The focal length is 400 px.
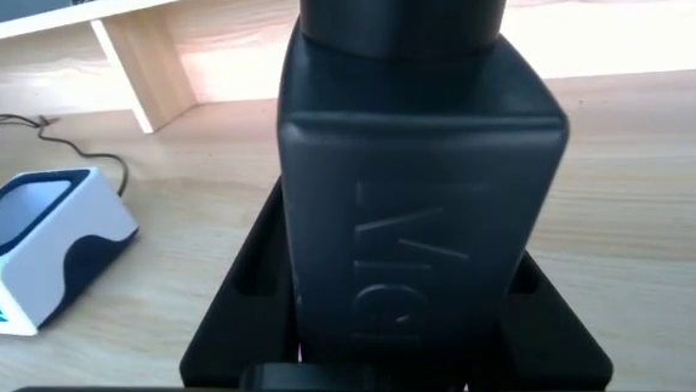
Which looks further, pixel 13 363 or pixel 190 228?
pixel 190 228

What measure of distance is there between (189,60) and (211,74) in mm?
41

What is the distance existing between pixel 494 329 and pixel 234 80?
59.0cm

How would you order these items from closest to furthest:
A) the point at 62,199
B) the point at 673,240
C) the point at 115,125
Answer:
1. the point at 673,240
2. the point at 62,199
3. the point at 115,125

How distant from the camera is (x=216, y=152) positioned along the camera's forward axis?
472mm

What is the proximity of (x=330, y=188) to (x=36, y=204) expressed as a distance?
342mm

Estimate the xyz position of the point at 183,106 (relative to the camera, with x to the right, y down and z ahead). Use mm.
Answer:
(-258, -141, 626)

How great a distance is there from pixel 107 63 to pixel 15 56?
237 millimetres

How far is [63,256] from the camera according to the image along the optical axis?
11.22 inches

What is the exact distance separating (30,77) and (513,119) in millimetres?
980

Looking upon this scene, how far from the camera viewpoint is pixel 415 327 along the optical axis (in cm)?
7.2

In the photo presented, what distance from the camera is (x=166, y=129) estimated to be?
57.8cm

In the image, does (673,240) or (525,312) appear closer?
(525,312)

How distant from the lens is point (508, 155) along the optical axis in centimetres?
5.1

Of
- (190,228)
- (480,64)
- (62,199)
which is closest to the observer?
(480,64)

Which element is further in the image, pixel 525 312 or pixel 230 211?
pixel 230 211

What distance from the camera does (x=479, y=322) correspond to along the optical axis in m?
0.072

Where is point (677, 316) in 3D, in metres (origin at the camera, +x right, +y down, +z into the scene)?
(0.159, 0.058, 0.194)

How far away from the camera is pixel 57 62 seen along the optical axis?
0.712 m

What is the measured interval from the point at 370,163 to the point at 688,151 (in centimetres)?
34.8

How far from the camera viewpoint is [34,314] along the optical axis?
0.264 m

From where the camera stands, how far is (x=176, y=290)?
0.280 meters

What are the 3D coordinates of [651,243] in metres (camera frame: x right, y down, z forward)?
(0.177, 0.027, 0.233)
